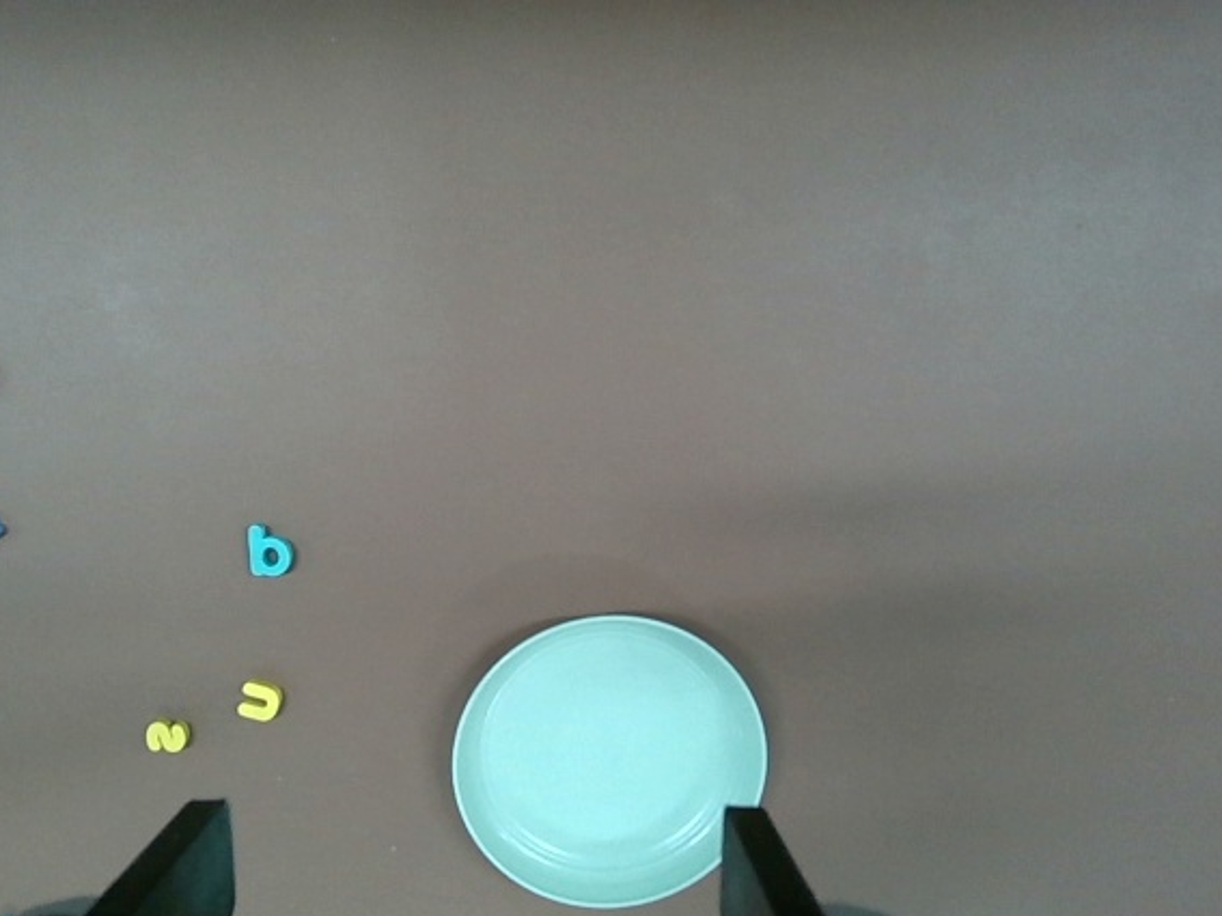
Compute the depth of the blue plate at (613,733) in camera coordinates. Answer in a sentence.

The blue plate at (613,733) lies at roughly 0.544 meters from the camera.

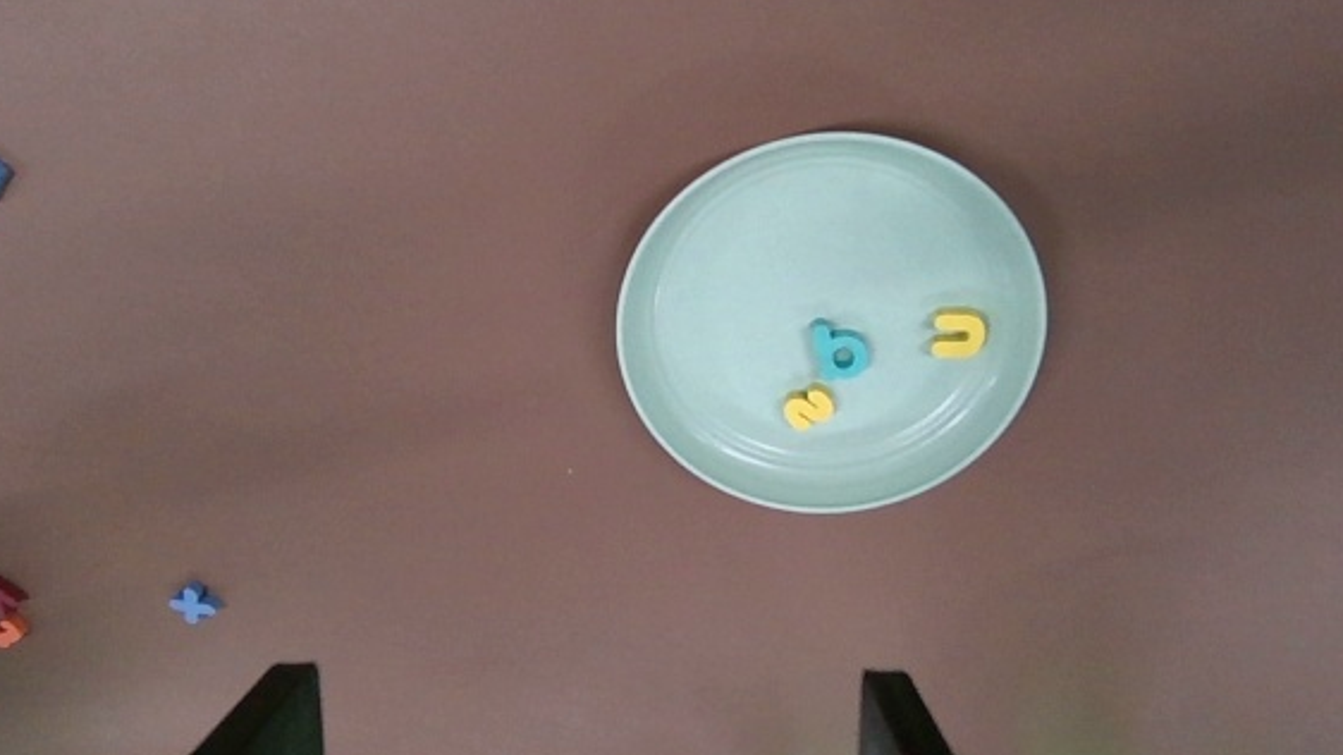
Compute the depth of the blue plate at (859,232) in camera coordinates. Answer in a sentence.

The blue plate at (859,232) lies at roughly 0.428 meters from the camera.

